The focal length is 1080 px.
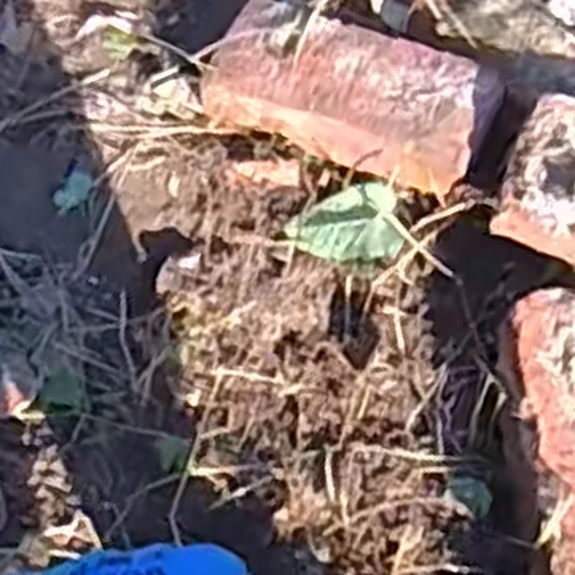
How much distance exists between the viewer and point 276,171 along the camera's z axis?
927 mm

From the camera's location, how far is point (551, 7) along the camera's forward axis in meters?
1.007

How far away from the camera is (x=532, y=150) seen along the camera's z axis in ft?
2.728

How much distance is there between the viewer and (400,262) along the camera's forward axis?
0.882m

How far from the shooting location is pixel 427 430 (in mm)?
861

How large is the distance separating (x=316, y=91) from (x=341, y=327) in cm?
19.6

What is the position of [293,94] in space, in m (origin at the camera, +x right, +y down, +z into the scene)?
(0.005, -0.161, 0.895)

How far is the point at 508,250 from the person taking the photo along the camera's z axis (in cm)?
90.4

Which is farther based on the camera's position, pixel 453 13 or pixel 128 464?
pixel 453 13

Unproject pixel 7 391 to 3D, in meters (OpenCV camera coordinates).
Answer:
(-0.213, 0.077, 0.848)

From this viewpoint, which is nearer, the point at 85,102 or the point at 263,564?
the point at 263,564

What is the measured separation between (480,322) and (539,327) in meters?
0.065

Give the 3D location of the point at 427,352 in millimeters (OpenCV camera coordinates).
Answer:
(112, 51, 873)

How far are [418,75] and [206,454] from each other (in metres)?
0.351

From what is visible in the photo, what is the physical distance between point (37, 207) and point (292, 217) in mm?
212

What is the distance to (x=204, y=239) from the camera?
0.911m

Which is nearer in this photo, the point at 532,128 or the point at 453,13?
the point at 532,128

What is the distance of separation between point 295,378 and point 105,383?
0.149 metres

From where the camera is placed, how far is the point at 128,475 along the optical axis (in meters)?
0.826

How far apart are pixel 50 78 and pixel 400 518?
48.0 centimetres

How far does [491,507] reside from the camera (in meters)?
0.837
